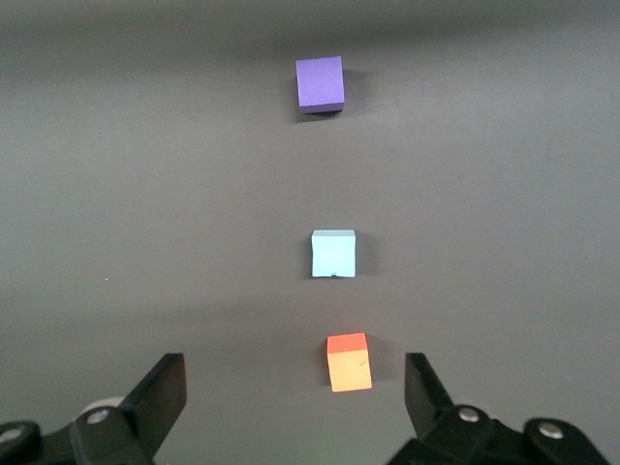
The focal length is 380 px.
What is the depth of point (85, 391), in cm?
64.8
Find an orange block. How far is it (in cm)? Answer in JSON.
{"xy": [349, 362], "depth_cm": 55.1}
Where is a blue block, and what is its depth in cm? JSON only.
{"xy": [333, 254], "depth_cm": 53.3}
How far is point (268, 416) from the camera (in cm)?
63.6
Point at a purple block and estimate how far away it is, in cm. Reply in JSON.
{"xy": [320, 84], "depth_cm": 50.2}
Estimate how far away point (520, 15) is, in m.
0.52
